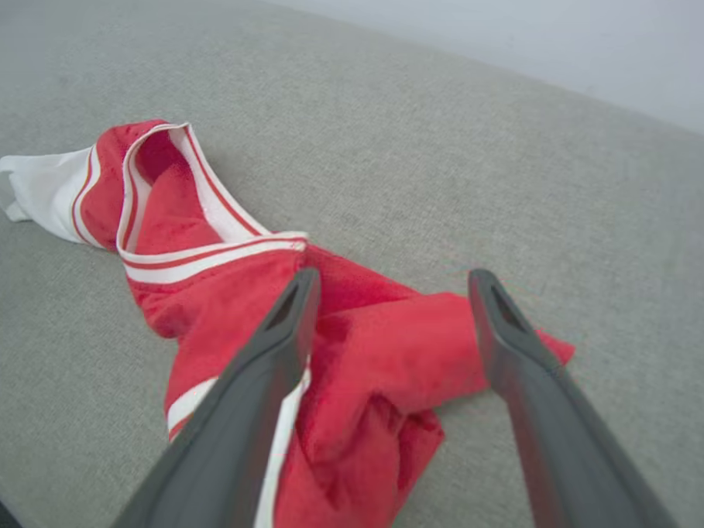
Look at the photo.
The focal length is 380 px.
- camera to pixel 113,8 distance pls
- around 507 millimeters
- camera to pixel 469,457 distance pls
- around 188 millimeters
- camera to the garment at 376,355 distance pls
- around 186 millimeters
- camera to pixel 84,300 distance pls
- around 265 millimeters
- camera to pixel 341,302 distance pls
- around 217 millimeters
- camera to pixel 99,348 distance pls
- around 248 millimeters
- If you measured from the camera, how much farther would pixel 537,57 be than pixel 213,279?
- around 308 millimeters
